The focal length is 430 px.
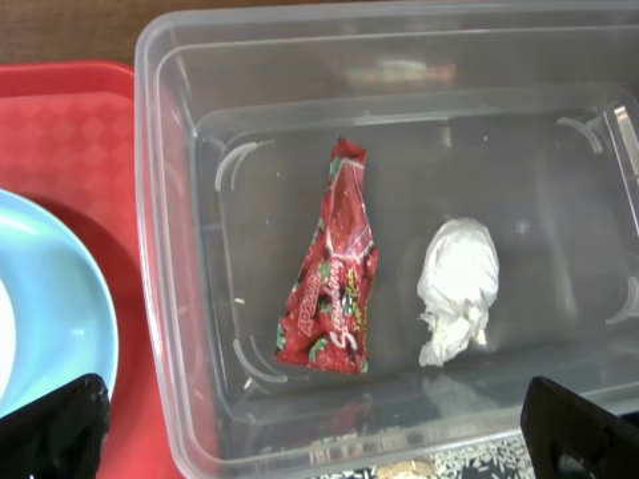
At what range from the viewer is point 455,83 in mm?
268

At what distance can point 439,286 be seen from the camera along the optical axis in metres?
0.246

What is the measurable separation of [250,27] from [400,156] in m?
0.136

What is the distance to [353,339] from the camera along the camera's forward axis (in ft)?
0.816

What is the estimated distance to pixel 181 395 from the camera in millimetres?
154

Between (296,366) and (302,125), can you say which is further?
(302,125)

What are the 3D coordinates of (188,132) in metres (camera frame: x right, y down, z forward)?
(-0.076, -0.062, 0.248)

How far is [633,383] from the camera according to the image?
0.203 metres

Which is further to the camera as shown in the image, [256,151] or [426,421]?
[256,151]

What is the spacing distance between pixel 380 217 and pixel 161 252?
0.153 m

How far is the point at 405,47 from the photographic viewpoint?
216mm

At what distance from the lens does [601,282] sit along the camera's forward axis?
11.49 inches

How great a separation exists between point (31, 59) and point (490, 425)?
1.080ft

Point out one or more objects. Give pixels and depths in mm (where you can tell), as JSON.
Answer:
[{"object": "white paper wad", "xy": [459, 288], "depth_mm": 242}, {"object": "red wrapper", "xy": [333, 266], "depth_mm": 253}, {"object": "clear tub", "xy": [172, 266]}]

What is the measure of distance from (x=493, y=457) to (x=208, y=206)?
23.0 centimetres

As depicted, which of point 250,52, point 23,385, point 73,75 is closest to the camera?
point 250,52

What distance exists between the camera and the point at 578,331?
284 mm

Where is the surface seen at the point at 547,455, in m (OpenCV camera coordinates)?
(0.045, 0.043, 0.086)
